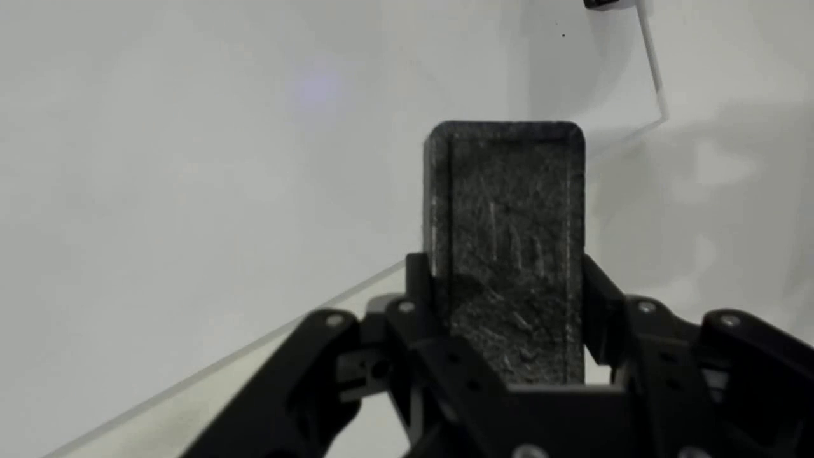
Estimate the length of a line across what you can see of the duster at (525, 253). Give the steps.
True size: about 4.9 cm
Endpoints: (426, 253), (583, 253)
Apparent size = 583 - 426 = 157 px
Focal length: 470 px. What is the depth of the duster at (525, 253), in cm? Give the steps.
Depth = focal length * true size / apparent size = 470 * 4.9 / 157 = 14.7 cm
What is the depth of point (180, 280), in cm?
24.1
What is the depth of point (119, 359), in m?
0.232
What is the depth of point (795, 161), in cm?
55.9
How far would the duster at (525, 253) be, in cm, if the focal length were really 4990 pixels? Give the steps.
Depth = focal length * true size / apparent size = 4990 * 4.9 / 157 = 155.7 cm
